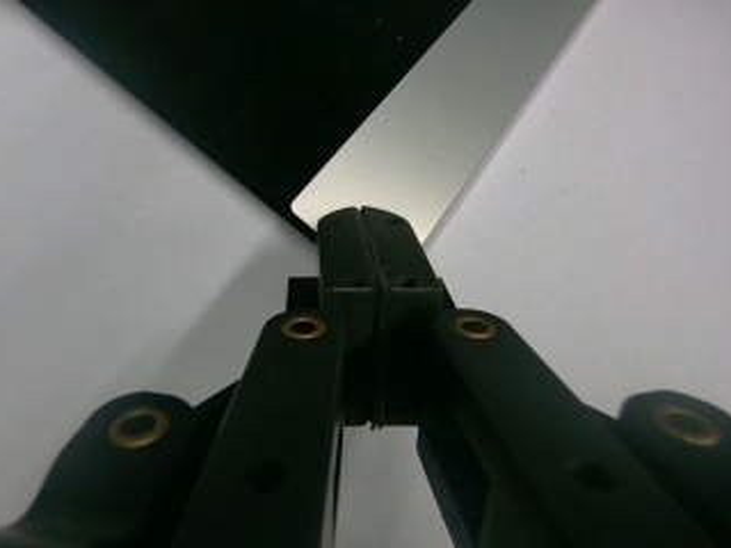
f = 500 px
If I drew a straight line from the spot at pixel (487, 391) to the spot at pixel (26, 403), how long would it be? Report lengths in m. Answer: 0.079 metres
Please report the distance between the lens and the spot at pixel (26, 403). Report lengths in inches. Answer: 3.3 inches
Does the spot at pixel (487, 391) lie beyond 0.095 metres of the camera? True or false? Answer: False
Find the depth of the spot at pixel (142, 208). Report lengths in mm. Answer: 100 millimetres
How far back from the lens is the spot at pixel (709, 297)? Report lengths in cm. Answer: 14.8 centimetres
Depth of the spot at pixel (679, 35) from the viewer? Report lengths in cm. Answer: 18.1 centimetres
